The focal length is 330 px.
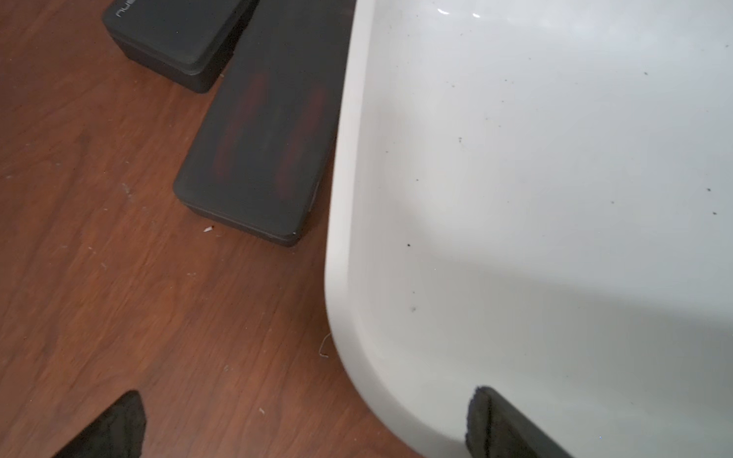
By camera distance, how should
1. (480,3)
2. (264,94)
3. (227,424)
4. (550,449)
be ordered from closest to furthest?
(550,449) < (227,424) < (264,94) < (480,3)

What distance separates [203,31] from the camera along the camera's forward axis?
0.576 feet

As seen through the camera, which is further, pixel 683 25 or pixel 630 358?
pixel 683 25

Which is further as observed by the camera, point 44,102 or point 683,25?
point 683,25

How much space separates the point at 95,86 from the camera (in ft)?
0.567

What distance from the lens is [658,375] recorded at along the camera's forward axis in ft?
0.607

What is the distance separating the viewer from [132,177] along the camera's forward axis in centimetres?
16.7

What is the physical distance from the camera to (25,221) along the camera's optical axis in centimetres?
14.9

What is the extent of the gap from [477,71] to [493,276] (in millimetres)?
117

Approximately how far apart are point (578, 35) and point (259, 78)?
19.5 cm

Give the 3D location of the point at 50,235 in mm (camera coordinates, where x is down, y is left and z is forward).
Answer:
(3, 169, 151)

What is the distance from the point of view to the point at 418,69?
0.678ft

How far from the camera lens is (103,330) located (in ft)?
0.489

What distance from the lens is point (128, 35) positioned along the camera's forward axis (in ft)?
0.542

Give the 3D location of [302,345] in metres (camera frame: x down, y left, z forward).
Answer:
(0.055, 0.034, 0.168)

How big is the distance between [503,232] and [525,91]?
8.6cm

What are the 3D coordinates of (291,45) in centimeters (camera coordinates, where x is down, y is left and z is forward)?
(-9.9, 4.4, 18.5)

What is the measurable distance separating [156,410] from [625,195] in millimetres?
271

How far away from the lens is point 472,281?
0.606 ft

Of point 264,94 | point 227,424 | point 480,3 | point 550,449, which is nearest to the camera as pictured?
point 550,449

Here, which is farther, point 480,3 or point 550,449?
point 480,3

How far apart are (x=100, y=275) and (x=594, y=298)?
0.257m

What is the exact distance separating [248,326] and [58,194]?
4.94 inches
